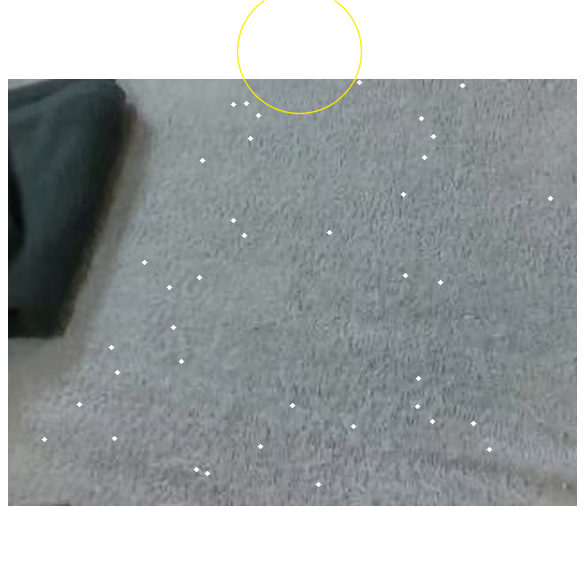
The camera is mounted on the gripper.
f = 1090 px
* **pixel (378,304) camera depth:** 47.8 centimeters.
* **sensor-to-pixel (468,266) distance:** 46.3 centimeters.
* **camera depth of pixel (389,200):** 50.2 centimeters.
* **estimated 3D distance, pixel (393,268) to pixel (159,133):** 18.1 centimeters.
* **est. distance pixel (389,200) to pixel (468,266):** 5.8 centimeters.
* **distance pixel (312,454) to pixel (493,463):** 8.2 centimeters.
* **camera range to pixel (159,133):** 60.2 centimeters.
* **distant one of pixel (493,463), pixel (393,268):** Pixel (393,268).
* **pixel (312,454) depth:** 45.9 centimeters.
